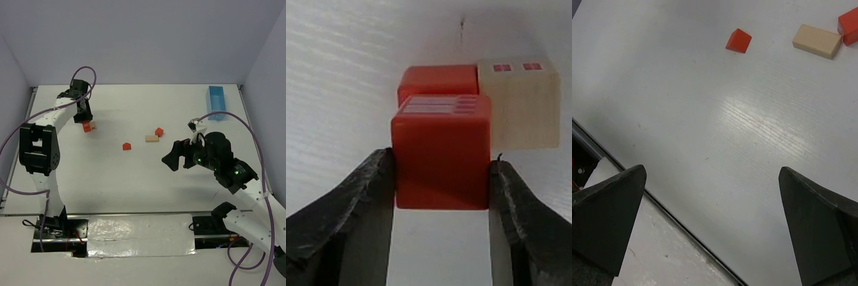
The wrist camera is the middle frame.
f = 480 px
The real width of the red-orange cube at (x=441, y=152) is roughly 1.1 in.
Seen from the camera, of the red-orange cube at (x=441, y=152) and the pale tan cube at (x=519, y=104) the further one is the pale tan cube.
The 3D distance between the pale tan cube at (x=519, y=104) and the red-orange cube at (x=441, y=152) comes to 1.8 in.
